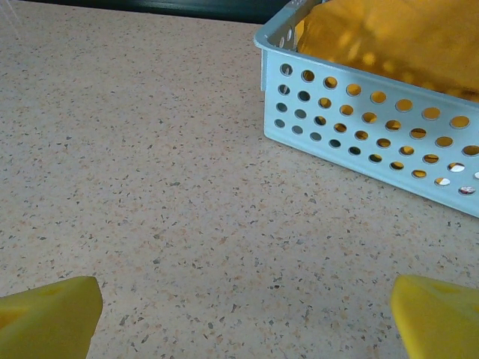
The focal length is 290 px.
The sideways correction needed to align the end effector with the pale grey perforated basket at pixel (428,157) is 12.0 cm right.
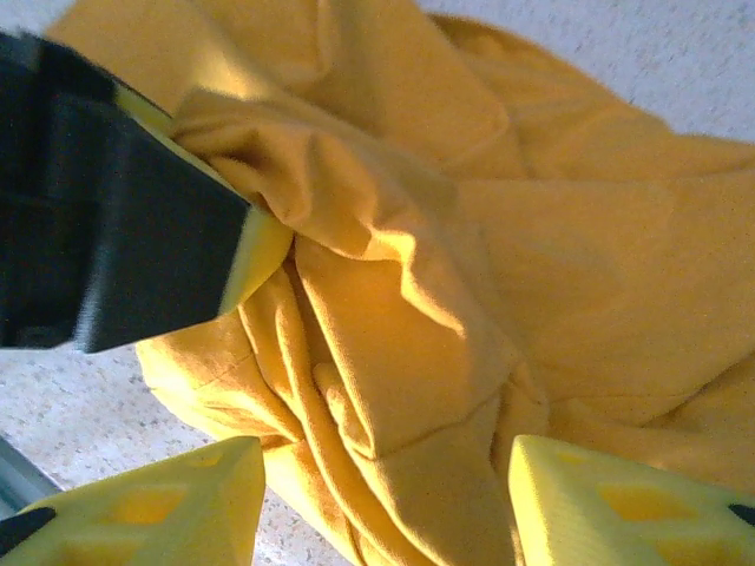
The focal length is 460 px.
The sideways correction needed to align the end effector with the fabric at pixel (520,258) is 6.6 cm right.
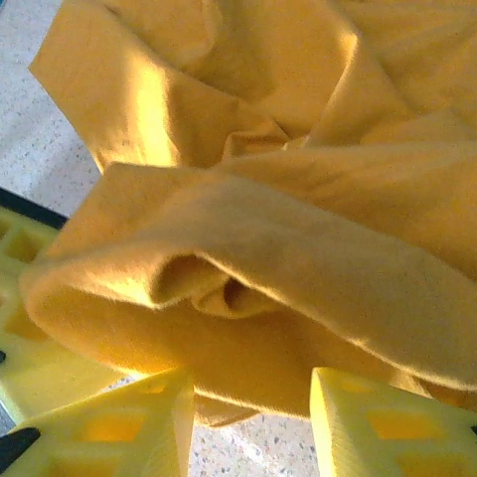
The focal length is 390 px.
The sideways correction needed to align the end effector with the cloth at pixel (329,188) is 2.5 cm right.
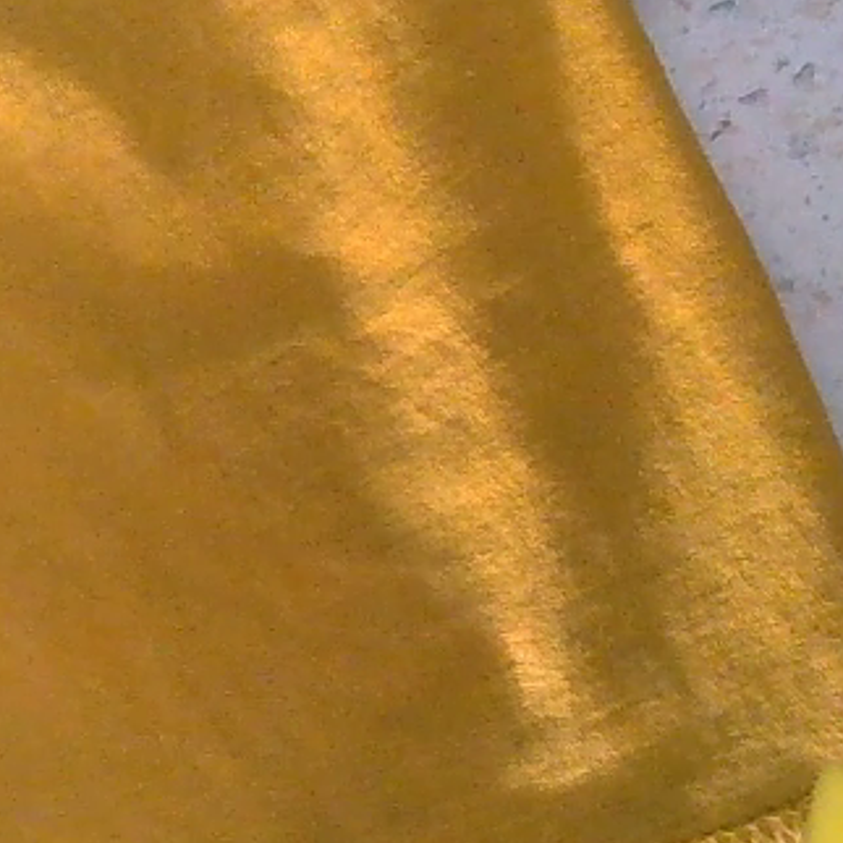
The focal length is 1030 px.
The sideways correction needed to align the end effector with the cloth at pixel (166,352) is 3.3 cm left.
